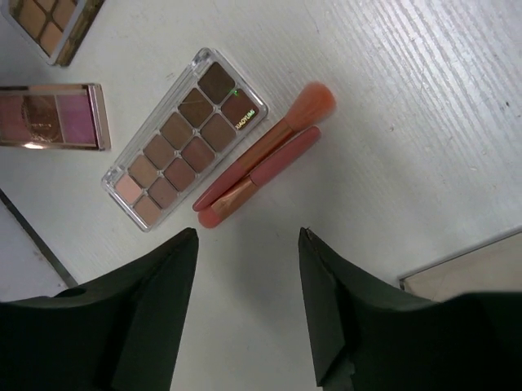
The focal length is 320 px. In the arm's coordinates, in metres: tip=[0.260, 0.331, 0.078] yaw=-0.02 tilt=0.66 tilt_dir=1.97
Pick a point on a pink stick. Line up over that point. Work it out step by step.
Pink stick: at (260, 169)
Going straight down, the gripper lands at: (280, 199)
Gap right in the picture ≈ -0.010 m
Gap up in the picture ≈ 0.020 m
Picture right, in the arm's axes = (cos(yaw), sin(yaw)) = (cos(-0.02), sin(-0.02)) = (1.000, -0.020)
Picture up, in the arm's axes = (-sin(yaw), cos(yaw)) = (0.020, 1.000)
Move = gap right * picture right + gap up * picture up = -0.010 * (1.000, -0.020) + 0.020 * (0.020, 1.000) = (-0.010, 0.020) m
New position = tip + move = (0.260, 0.331) + (-0.010, 0.020) = (0.250, 0.351) m
Distance to move = sqrt((-0.010)^2 + 0.020^2) = 0.022 m
Lined up already (within 0.02 m)? 0.022 >= 0.02, so no
